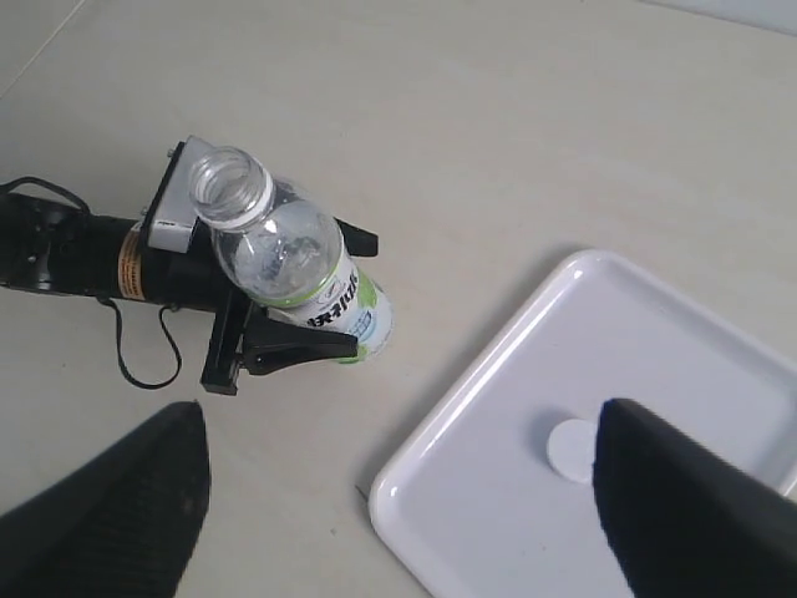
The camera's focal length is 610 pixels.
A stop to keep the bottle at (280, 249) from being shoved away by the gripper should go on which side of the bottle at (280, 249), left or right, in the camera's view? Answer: left
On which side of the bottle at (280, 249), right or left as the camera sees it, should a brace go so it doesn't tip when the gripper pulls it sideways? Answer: right
